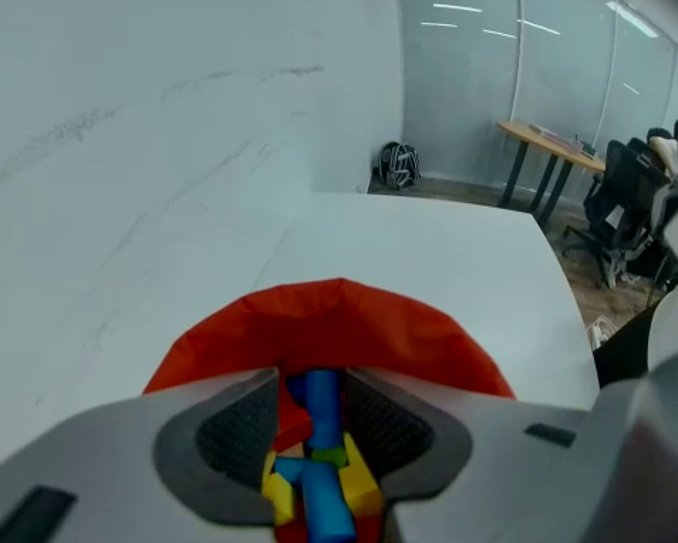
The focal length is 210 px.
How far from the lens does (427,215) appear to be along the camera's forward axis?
46.7cm

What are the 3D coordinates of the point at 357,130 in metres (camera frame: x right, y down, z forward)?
(0.120, -0.782, 1.063)

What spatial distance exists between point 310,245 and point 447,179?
7.888ft

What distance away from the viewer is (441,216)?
18.22 inches

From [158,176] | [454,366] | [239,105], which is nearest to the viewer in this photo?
[454,366]

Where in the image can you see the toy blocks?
(316, 479)

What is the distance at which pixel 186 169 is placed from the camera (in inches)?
7.26

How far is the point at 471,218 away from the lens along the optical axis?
0.46 metres

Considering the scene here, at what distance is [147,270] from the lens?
0.523ft

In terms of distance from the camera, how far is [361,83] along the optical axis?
1027mm

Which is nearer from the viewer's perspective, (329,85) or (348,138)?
(329,85)

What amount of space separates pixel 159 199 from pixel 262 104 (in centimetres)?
24.8

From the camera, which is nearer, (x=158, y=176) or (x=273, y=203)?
(x=158, y=176)

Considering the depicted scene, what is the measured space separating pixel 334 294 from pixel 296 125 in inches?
18.18

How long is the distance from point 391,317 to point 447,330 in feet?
0.09

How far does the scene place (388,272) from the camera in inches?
14.34

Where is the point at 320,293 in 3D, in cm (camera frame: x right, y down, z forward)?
(-1.0, 1.2, 11.8)

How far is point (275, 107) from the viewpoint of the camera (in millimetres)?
322
